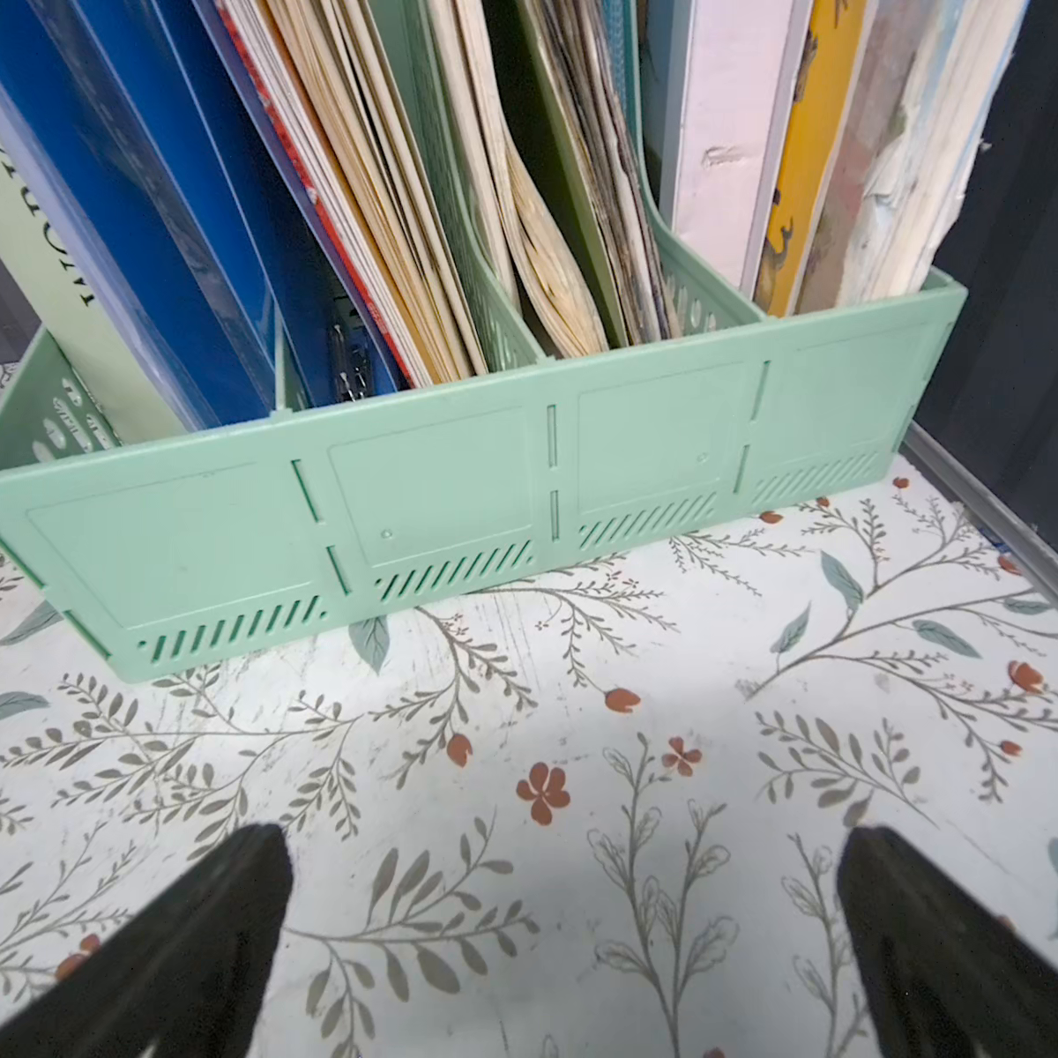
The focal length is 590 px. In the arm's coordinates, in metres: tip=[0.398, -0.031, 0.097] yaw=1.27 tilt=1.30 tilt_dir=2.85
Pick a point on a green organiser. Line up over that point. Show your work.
Green organiser: at (204, 545)
Going straight down, the gripper lands at: (575, 996)
Offset right in the image ~ -0.119 m
Offset up in the image ~ 0.096 m
Image right, in the arm's axes = (cos(yaw), sin(yaw)) = (cos(1.27), sin(1.27)) = (0.296, 0.955)
Image up, in the arm's axes = (-sin(yaw), cos(yaw)) = (-0.955, 0.296)
Move = offset right * image right + offset up * image up = -0.119 * (0.296, 0.955) + 0.096 * (-0.955, 0.296) = (-0.127, -0.085) m
Goal = tip + move = (0.398, -0.031) + (-0.127, -0.085) = (0.271, -0.116) m
Distance to move = sqrt((-0.127)**2 + (-0.085)**2) = 0.153 m
Already lined up (within 0.02 m)? 0.153 >= 0.02, so no
